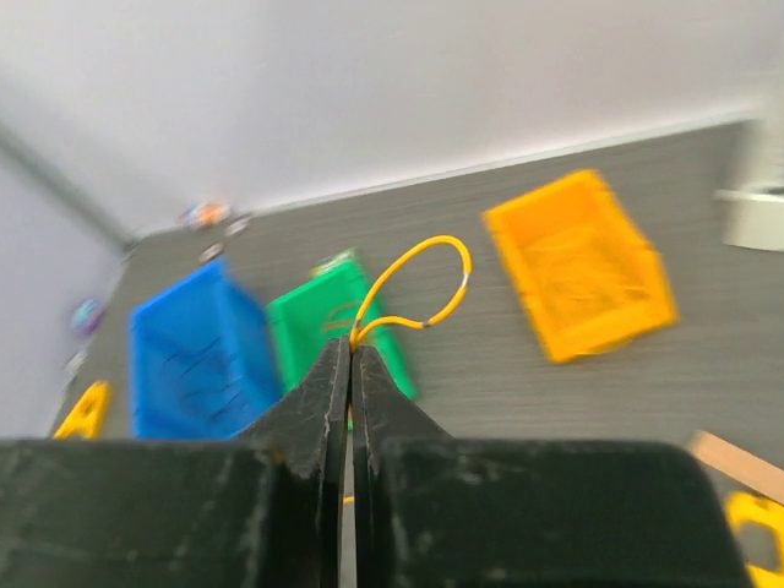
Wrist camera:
Swinging the camera right or left would put the orange bin at <580, 256> closer to the centre of view. Which is it?
(1) left
(2) right
(2) right

With x increasing rightward, is the step dx from the image centre to the orange bin at <580, 256> positive?
(1) yes
(2) no
(1) yes

